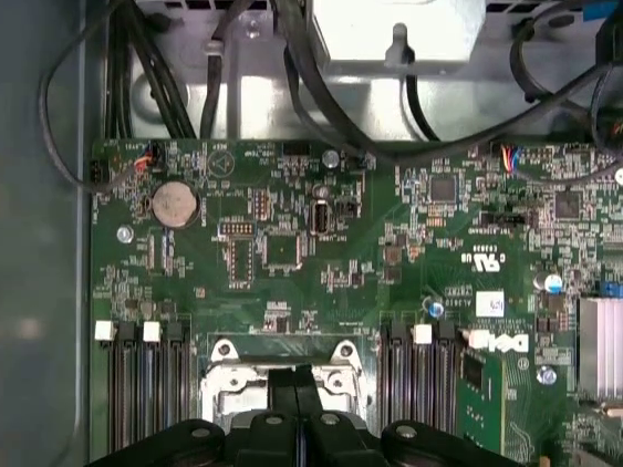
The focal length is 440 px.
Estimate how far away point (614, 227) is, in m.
0.201
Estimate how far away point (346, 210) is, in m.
0.200
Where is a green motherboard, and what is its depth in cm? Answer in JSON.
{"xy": [427, 284], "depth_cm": 20.2}
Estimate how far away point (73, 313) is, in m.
0.193
